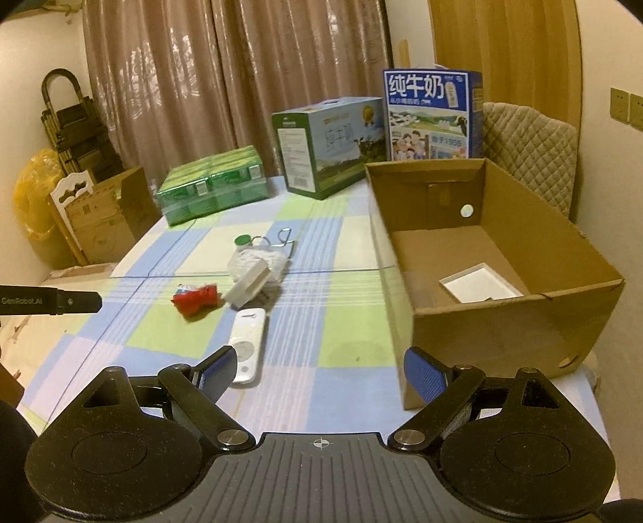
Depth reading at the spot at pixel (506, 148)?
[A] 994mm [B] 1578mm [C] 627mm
C
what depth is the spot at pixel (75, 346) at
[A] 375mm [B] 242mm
A
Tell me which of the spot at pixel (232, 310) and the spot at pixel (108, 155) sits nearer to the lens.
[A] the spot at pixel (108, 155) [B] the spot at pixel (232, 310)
B
